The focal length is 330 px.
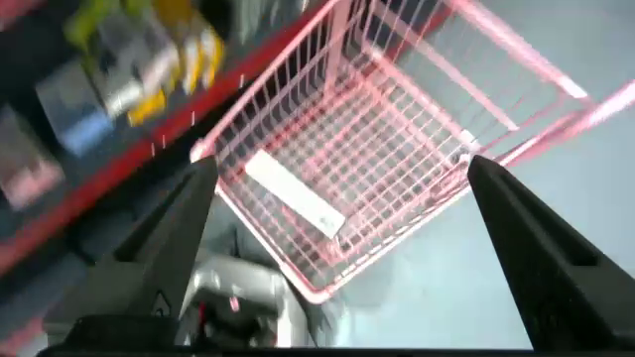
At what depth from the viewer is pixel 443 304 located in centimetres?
102.8

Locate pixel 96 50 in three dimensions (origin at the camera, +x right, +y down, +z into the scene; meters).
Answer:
(-0.518, -0.308, 0.787)

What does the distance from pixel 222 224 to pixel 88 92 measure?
0.62 meters

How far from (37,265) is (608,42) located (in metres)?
2.22

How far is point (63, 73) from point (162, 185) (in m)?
0.49

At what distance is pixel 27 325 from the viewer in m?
1.18

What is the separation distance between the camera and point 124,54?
0.75 meters

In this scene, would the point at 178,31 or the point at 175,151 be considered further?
the point at 175,151

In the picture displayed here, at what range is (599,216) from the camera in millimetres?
1083

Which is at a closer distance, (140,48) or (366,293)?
(140,48)

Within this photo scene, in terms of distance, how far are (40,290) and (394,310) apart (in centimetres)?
126.4

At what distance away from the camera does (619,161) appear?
1096 mm

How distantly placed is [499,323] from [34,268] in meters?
1.61

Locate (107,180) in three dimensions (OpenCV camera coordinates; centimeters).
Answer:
(-52.2, 0.7, 83.4)

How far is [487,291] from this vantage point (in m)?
1.02

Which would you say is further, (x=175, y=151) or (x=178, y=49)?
(x=175, y=151)

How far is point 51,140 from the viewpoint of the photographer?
2.694 feet

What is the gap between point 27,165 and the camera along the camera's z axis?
794mm

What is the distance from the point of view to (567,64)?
118.1 centimetres

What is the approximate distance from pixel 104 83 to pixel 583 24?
1.58 m

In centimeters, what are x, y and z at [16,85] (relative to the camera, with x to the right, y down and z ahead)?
(-72.3, -22.6, 80.5)
